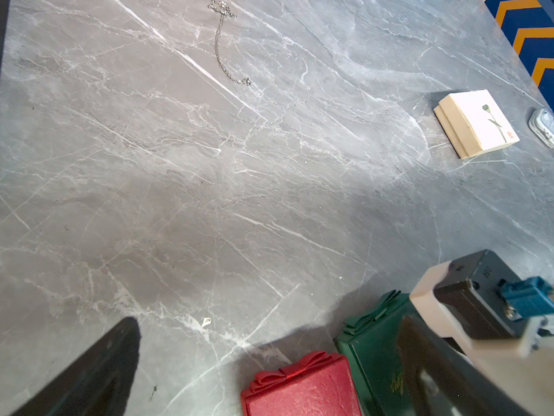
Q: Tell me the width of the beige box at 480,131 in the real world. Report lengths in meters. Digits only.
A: 0.090
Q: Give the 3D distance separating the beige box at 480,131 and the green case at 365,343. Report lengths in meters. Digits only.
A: 0.320
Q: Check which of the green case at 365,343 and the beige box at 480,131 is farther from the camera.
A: beige box
